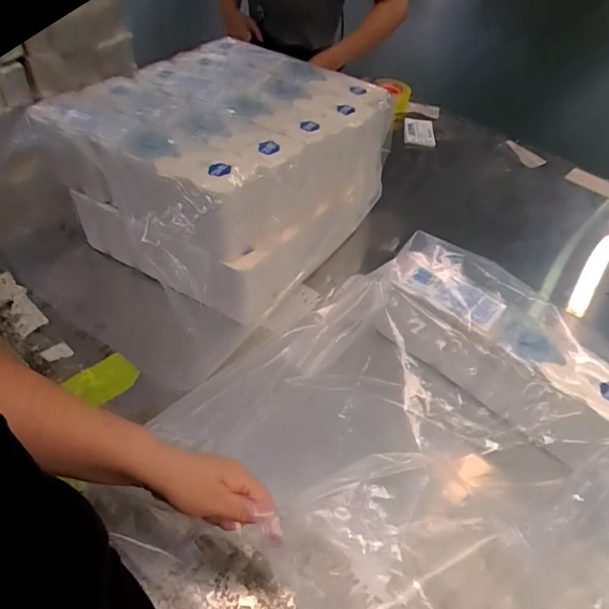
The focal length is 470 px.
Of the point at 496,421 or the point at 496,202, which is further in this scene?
the point at 496,202

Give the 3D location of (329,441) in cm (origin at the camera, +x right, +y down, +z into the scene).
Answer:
(3.8, 20.4, 69.3)

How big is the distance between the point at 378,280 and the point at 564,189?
75.9 cm

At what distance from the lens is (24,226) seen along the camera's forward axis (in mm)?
845

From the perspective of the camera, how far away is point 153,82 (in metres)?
0.76

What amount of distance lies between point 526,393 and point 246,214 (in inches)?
18.28

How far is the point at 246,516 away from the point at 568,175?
1198mm

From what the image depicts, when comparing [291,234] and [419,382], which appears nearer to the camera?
[419,382]

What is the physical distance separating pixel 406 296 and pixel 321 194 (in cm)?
23.9

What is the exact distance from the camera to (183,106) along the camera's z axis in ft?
2.46

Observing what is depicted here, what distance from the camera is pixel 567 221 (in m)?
1.10

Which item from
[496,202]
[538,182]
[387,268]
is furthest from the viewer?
[538,182]

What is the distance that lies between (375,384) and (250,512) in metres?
0.36

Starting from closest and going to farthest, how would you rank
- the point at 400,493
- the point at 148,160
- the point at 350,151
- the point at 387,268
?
the point at 400,493 < the point at 148,160 < the point at 387,268 < the point at 350,151

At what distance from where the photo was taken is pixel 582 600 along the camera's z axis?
0.57 m

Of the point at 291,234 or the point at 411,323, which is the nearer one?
the point at 411,323

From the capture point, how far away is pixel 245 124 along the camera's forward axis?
0.71 m

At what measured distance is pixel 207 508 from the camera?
0.42 metres

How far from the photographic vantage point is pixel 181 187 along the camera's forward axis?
586 millimetres

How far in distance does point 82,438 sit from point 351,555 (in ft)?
1.15

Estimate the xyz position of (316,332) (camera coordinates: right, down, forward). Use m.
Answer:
(0.017, 0.042, 0.701)

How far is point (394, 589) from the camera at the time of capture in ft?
1.70

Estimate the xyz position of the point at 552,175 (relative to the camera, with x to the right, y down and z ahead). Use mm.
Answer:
(636, -332, 1202)
